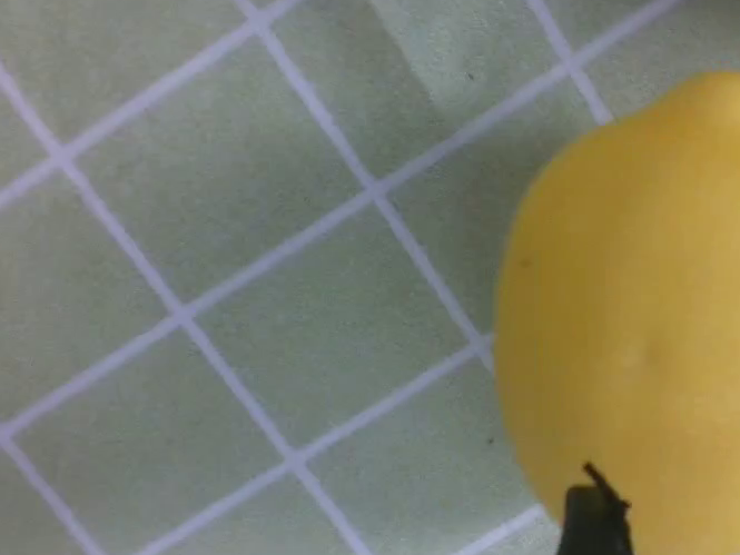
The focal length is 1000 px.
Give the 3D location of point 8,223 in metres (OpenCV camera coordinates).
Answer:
(-0.072, -0.011, 0.215)

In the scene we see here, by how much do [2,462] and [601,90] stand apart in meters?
0.147

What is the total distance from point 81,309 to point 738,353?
13.3 cm

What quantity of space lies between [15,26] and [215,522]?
10.8cm

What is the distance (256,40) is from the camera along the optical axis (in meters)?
0.204

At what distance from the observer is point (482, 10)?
0.650ft

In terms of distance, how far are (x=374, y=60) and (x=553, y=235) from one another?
6.7cm

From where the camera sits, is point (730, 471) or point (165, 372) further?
point (165, 372)

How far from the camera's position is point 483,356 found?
0.692ft

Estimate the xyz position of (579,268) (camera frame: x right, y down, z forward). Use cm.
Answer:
(3.1, -0.1, 14.9)

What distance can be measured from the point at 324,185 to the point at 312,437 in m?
0.054

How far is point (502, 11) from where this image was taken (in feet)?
0.649

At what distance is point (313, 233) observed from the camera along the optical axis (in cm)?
20.9

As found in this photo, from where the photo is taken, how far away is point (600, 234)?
146 mm

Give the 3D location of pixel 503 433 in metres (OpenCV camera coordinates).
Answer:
(0.028, 0.033, 0.213)

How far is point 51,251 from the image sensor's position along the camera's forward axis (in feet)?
0.706

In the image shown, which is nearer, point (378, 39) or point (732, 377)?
point (732, 377)

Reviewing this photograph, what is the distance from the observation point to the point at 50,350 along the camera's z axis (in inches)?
8.62

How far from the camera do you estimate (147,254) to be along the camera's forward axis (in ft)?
0.700

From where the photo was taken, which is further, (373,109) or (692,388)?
(373,109)
